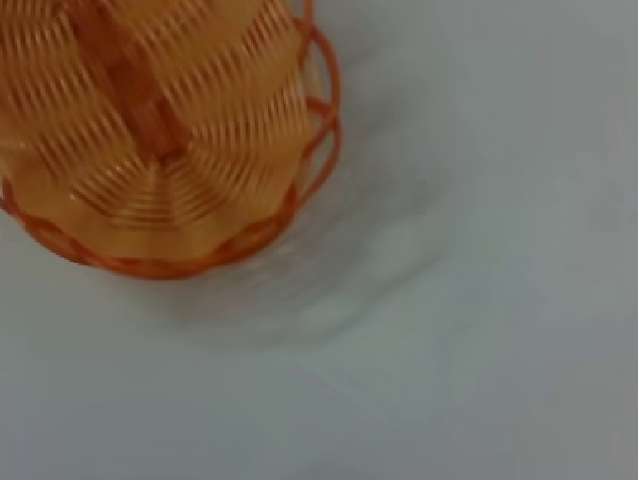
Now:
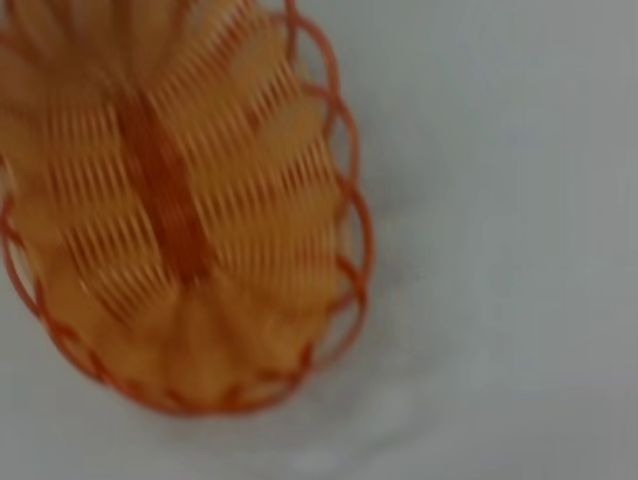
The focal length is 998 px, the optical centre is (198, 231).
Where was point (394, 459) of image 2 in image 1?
[412, 300]
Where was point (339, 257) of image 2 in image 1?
[309, 98]
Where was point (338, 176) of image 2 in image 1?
[295, 20]
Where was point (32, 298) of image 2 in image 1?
[1, 197]
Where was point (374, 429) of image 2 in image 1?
[386, 275]
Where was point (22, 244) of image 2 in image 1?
out of view
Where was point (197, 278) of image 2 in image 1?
[174, 157]
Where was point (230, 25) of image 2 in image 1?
out of view
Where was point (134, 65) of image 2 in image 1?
out of view
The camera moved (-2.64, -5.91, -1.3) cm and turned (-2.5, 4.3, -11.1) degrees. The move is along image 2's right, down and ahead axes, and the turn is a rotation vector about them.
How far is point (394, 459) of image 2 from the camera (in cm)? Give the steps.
In image 1: (412, 300)
Lens distortion: small
Corrected for the turn = (412, 300) rotated by (2.5, -4.3, 11.1) degrees = (322, 288)
Shift in y = 288 - 459 = -171 px
Pixels from centre = 288 - 231 = 57 px
Depth = (focal length · move down - pixels from centre · move ahead) / shift = (998 · (-5.91) - 57 · (-1.3)) / (-171) = (-5898.18 - (-74.1)) / (-171) = -5824.08 / (-171) = 34.1 cm
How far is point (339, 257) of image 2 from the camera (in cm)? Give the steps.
In image 1: (309, 98)
Lens distortion: small
Corrected for the turn = (309, 98) rotated by (2.5, -4.3, 11.1) degrees = (262, 71)
Shift in y = 71 - 257 = -186 px
Pixels from centre = 71 - 231 = -160 px
Depth = (focal length · move down - pixels from centre · move ahead) / shift = (998 · (-5.91) - (-160) · (-1.3)) / (-186) = (-5898.18 - 208) / (-186) = -6106.18 / (-186) = 32.8 cm
